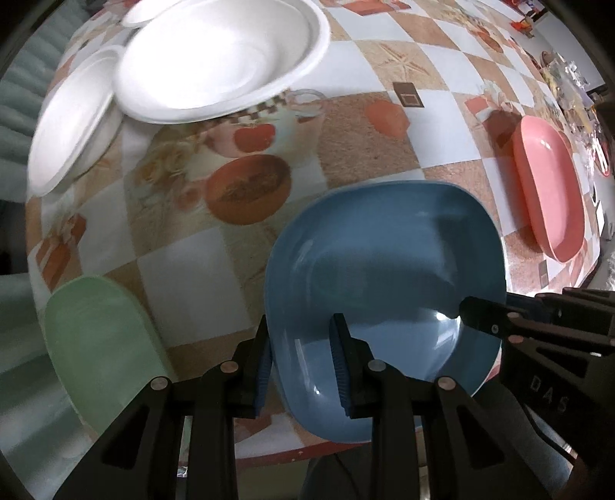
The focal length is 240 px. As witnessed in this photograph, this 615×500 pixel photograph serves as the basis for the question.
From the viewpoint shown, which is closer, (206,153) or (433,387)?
(433,387)

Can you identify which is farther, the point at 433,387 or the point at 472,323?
the point at 472,323

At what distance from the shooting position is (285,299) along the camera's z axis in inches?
4.85

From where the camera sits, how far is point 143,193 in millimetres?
140

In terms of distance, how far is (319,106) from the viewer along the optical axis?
0.478 feet

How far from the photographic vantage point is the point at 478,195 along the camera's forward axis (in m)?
0.15

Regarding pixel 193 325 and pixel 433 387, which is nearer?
pixel 433 387

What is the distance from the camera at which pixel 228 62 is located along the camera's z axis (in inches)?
5.41

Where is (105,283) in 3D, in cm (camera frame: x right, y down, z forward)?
(-15.0, 1.8, 13.3)

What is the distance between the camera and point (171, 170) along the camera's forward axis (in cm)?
14.1

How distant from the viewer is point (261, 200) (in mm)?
146

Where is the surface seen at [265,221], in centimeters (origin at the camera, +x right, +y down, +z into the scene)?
(-2.4, -2.4, 14.6)

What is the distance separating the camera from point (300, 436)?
0.15m

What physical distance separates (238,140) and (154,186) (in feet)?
0.23

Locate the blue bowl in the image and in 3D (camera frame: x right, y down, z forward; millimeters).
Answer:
[384,292], at (52, 21, 144)

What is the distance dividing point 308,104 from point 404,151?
0.256 ft

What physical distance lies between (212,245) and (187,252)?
0.02 m
